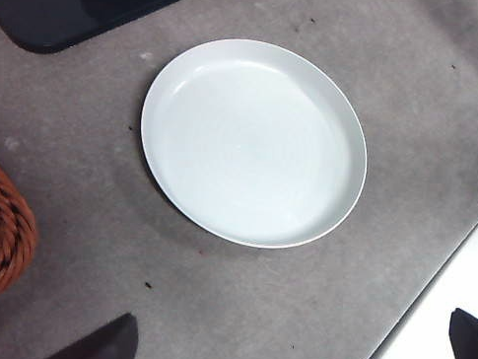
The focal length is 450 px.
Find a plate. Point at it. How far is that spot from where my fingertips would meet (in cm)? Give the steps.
Where the fingertips would meet: at (298, 323), depth ≈ 12.3 cm
Plate: at (253, 138), depth ≈ 37.4 cm
Ahead = object depth - fingertip depth = 37.4 - 12.3 = 25.1 cm
Right of the fingertips ≈ -3.6 cm
Down from the fingertips ≈ -9.4 cm
Total distance = sqrt(ahead^2 + right^2 + down^2) = sqrt(25.1^2 + (-3.6)^2 + (-9.4)^2) = 27.0 cm
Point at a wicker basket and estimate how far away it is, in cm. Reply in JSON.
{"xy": [4, 225], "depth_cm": 23.5}
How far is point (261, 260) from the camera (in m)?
0.34
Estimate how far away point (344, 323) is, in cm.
35.0
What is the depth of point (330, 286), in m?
0.36
